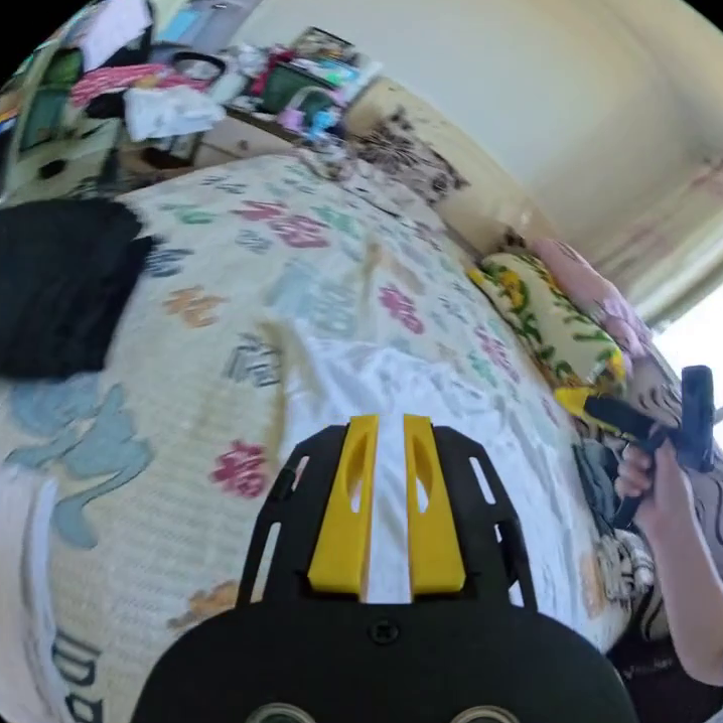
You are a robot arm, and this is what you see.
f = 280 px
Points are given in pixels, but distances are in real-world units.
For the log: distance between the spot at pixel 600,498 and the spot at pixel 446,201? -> ~172.8 centimeters
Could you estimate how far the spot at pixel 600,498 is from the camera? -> Maybe 58.2 centimeters.
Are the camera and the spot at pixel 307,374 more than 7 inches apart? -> Yep.
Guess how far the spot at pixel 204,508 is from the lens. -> Roughly 18.4 centimeters.
